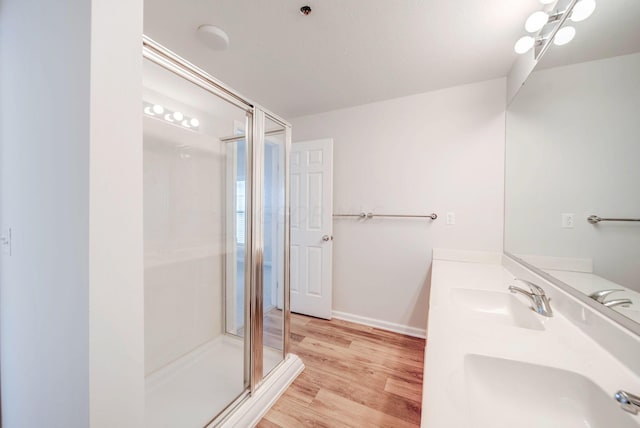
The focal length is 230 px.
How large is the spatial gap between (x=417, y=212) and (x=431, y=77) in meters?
1.13

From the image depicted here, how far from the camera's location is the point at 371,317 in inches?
93.7

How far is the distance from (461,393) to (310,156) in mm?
2319

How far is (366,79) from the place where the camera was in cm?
191

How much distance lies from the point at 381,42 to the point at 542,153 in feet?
3.79

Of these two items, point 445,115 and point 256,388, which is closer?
point 256,388

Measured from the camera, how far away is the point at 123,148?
608mm

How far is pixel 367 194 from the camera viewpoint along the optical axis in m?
2.38

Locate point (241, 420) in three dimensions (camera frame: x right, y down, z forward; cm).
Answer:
(-42, 110, 124)

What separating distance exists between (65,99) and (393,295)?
95.7 inches

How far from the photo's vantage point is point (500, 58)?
64.7 inches

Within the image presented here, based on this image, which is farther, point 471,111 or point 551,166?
point 471,111

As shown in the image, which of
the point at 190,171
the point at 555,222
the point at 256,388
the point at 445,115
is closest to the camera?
the point at 555,222

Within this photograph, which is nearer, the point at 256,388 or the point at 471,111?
the point at 256,388

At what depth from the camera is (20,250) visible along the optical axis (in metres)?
0.82

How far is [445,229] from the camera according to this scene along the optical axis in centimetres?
207

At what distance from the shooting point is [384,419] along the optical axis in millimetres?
1319

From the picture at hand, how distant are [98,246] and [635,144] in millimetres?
1506

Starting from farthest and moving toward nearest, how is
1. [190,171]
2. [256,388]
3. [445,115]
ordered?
[445,115], [190,171], [256,388]

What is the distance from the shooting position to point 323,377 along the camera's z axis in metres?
1.65

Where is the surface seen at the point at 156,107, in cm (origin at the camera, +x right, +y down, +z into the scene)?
(-102, -66, 145)

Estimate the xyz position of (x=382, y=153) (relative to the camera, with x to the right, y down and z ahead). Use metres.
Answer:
(0.62, -0.60, 2.31)

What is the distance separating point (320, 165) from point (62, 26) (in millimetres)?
2003
